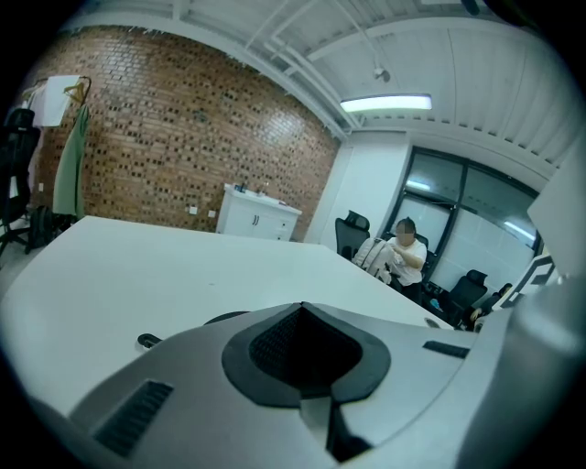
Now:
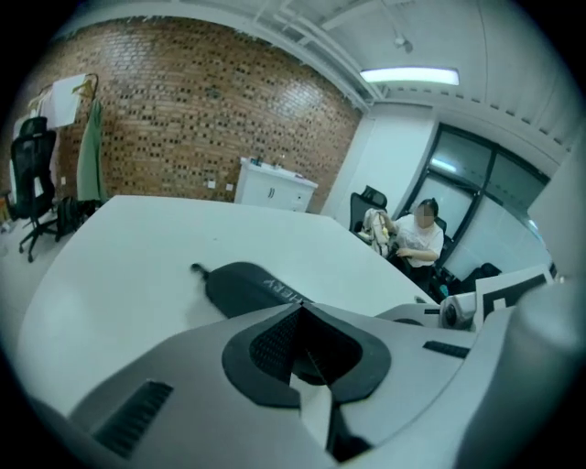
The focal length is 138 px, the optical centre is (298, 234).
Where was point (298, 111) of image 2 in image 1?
[281, 140]
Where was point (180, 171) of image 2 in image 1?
[162, 194]
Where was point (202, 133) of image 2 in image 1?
[187, 156]
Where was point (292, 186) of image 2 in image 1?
[276, 213]
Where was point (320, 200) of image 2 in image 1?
[304, 226]
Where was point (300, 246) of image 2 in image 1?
[309, 284]
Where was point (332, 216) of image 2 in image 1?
[318, 242]
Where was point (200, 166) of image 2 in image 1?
[183, 190]
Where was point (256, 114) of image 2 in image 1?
[242, 141]
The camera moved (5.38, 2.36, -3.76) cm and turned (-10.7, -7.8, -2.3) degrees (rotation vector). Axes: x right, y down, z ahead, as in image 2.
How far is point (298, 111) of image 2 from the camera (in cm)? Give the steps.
Match in image 1: (281, 140)
Lens distortion: too large to triangulate
Depth by eye ≈ 157.7 cm
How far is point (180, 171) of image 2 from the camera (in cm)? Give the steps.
Match in image 1: (162, 194)
Lens distortion: too large to triangulate
Depth by eye ≈ 131.1 cm
